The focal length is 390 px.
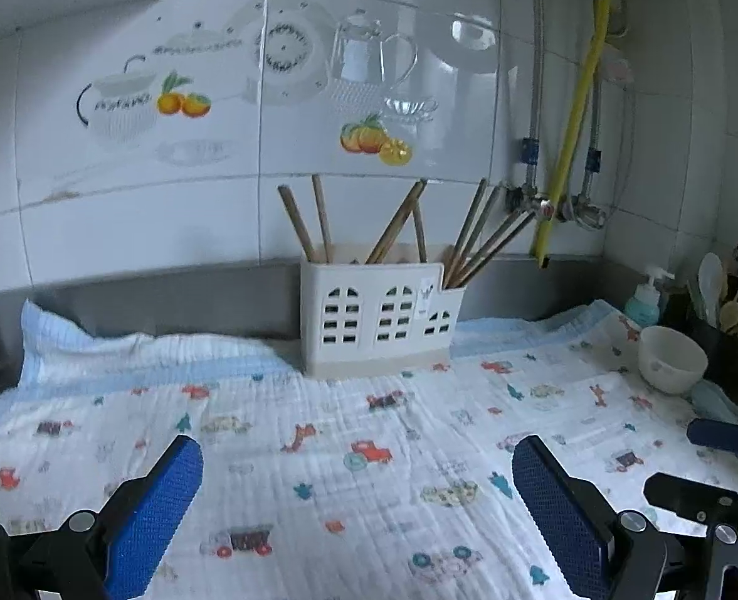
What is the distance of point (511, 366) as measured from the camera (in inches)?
19.50

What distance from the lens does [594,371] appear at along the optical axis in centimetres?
48.9

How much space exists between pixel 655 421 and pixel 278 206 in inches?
22.12

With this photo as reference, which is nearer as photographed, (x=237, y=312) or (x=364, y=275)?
(x=364, y=275)

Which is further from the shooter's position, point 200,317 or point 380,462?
point 200,317

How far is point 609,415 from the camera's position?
39.7cm

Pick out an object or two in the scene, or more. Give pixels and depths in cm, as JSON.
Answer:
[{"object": "printed cloth", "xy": [354, 551], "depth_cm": 23.8}, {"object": "white utensil holder", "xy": [382, 319], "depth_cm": 43.0}]

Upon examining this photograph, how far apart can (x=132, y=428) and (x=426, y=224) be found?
455 millimetres

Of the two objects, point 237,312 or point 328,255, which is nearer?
point 328,255

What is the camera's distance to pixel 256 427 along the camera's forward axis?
14.00 inches

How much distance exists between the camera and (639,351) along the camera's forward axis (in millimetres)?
476

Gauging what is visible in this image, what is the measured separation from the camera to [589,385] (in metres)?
0.456

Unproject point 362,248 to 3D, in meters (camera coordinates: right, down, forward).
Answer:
(-0.008, -0.061, 0.457)

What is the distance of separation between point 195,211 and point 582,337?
0.610 metres

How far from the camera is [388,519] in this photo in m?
0.269

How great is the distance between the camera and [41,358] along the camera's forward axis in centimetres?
36.8

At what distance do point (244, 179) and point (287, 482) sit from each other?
34.3cm

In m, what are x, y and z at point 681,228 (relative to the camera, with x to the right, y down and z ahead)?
(0.556, -0.139, 0.514)
